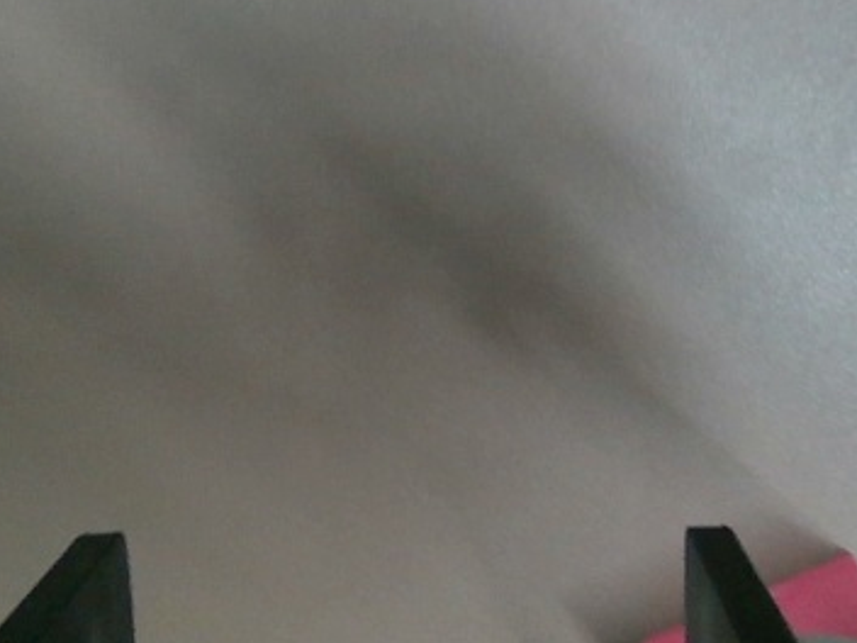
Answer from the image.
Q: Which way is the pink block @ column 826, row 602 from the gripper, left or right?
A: right
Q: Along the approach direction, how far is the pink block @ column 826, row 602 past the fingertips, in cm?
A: 5.4
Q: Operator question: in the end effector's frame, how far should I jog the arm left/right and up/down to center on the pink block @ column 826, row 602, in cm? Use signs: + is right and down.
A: 9.6, 4.3
